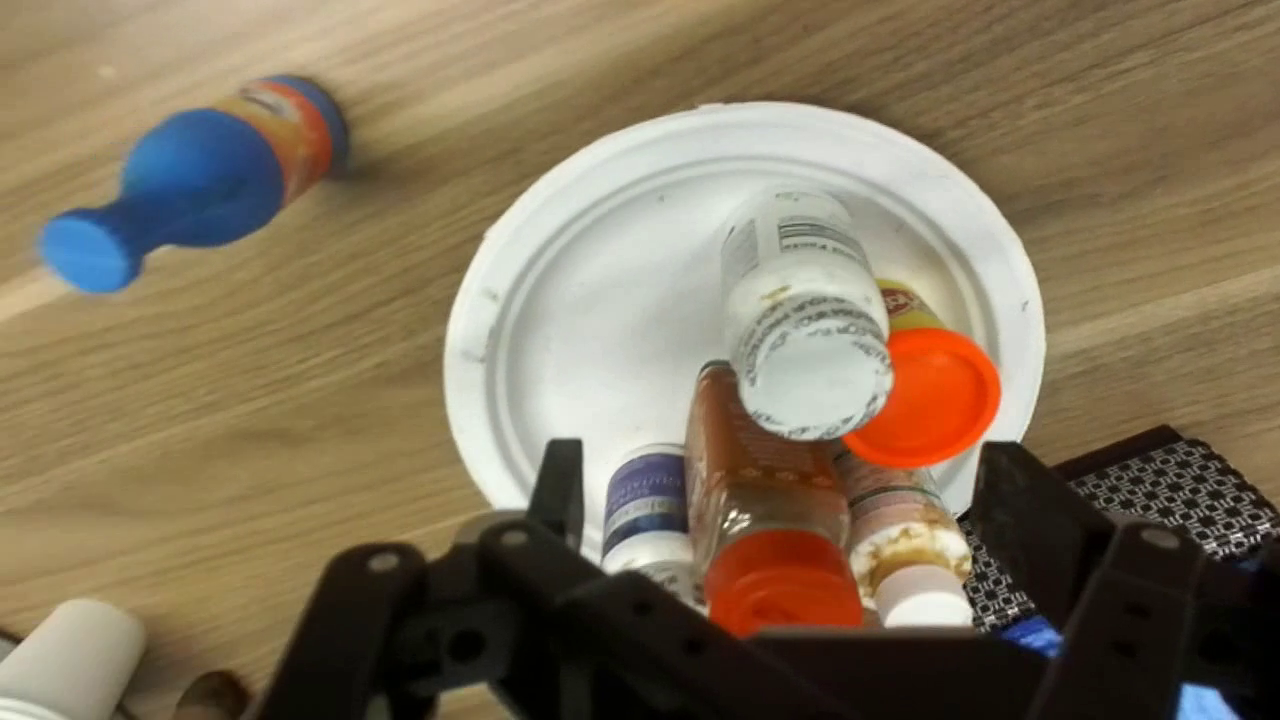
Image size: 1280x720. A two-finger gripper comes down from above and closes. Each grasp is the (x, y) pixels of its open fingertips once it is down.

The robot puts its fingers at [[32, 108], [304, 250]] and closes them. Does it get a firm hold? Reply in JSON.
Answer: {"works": true}

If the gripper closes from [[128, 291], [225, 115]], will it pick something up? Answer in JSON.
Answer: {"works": true}

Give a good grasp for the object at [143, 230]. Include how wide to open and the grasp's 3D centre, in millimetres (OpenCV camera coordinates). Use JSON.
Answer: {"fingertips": [[125, 130], [239, 252]], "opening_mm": 34, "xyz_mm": [-106, -40, 170]}

